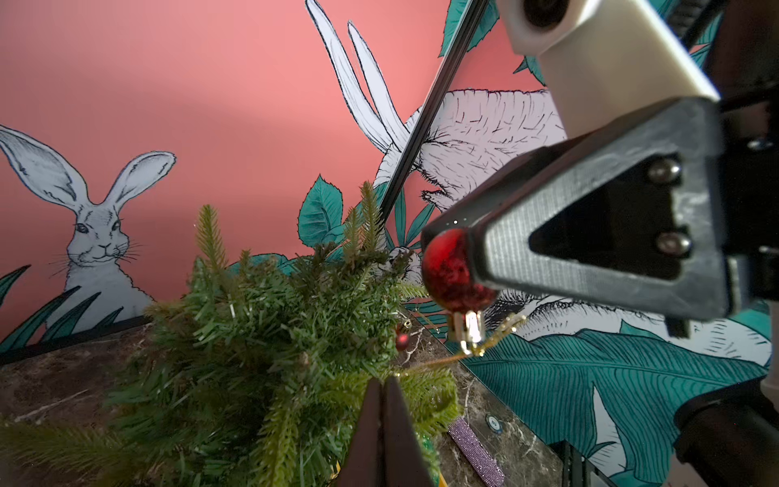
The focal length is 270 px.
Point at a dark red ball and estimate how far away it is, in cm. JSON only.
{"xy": [463, 296], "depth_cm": 8.7}
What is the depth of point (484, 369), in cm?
78.5
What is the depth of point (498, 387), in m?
0.766
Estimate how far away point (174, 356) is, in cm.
16.7
